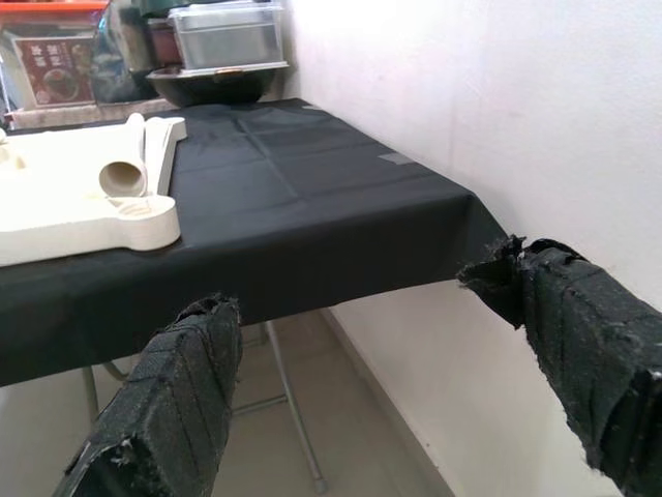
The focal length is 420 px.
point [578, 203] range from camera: 41.4 cm.
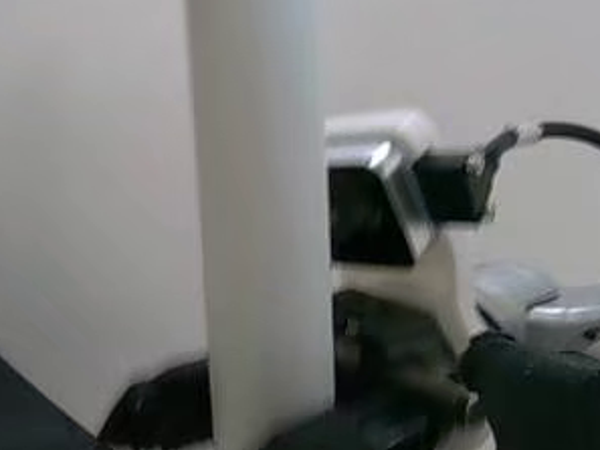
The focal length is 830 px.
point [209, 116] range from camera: 18.2 cm.
